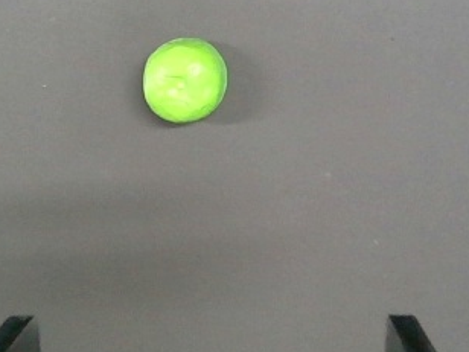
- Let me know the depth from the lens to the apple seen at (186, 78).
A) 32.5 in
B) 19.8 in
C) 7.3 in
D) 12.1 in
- B) 19.8 in
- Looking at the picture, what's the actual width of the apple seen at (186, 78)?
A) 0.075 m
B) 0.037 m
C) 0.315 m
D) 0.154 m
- A) 0.075 m
